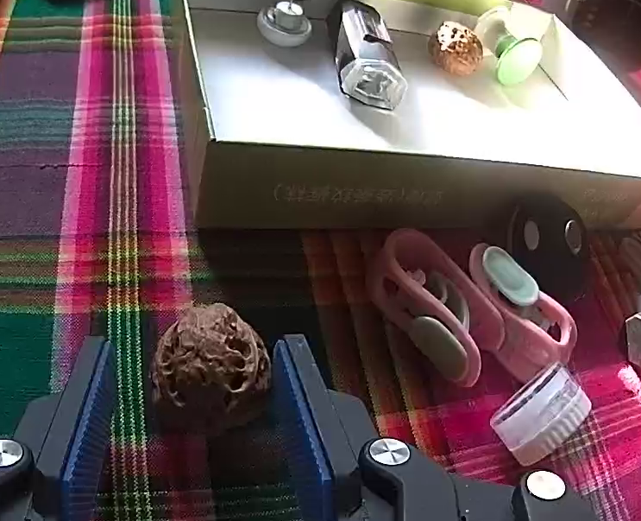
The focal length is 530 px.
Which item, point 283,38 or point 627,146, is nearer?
point 283,38

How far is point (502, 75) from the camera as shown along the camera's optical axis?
0.267 m

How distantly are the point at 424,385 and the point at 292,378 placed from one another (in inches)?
2.39

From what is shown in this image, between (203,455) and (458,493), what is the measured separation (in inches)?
2.58

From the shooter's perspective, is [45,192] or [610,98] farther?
[610,98]

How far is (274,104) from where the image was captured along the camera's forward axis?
205 mm

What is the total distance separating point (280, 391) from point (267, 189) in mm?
61

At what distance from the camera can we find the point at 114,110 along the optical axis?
181mm

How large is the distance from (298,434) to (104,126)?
13.3cm

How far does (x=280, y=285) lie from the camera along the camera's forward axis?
157mm

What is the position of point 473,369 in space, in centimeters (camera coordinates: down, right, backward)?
(3.0, 4.3, -14.3)

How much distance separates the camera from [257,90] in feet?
0.683

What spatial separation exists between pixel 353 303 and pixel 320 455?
0.258 feet

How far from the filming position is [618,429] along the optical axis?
16.3cm

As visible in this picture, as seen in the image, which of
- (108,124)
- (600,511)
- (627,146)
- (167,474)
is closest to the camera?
(167,474)

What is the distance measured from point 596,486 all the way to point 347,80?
0.590 ft

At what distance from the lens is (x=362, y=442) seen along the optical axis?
9.0 cm

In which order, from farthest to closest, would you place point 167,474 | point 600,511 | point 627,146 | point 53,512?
point 627,146 → point 600,511 → point 167,474 → point 53,512

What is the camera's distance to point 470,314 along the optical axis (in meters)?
0.157

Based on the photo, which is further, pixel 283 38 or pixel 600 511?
pixel 283 38

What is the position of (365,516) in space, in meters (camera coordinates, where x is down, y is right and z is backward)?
(0.039, 0.009, -0.076)

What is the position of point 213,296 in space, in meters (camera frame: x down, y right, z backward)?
(0.010, -0.030, -0.148)

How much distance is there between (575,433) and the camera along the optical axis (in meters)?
0.157
